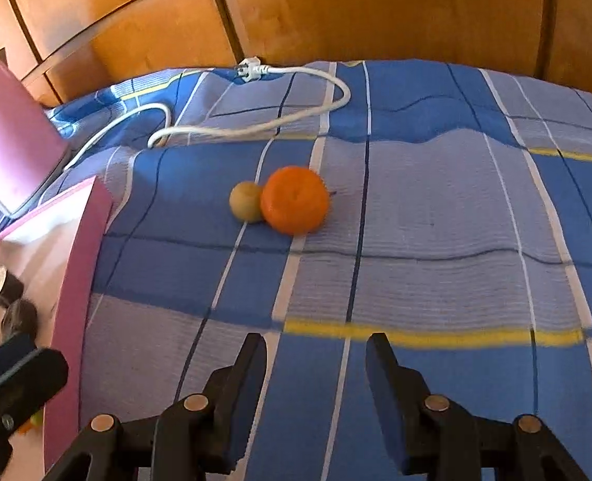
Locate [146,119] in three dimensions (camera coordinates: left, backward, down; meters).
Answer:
(0.195, -0.362, -0.158)

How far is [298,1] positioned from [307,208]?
0.286 meters

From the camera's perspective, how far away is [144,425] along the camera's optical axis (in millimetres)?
68

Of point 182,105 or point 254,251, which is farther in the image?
point 182,105

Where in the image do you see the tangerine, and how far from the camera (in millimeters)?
(294, 199), 176 millimeters

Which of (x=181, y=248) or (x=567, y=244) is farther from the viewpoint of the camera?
(x=181, y=248)

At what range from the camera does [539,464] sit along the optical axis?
42 mm

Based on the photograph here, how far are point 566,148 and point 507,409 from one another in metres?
0.221

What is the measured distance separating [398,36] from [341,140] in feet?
0.632

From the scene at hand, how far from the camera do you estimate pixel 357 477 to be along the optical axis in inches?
4.10

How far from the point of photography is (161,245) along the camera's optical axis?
0.214m

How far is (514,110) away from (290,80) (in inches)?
8.93

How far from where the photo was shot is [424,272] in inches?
6.19

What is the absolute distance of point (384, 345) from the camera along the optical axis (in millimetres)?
102

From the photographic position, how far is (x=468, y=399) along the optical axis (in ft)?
0.367

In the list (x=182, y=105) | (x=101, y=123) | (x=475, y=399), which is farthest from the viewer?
(x=101, y=123)

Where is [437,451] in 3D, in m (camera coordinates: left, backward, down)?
(-0.032, -0.056, 0.048)

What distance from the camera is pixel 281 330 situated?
15.7 centimetres
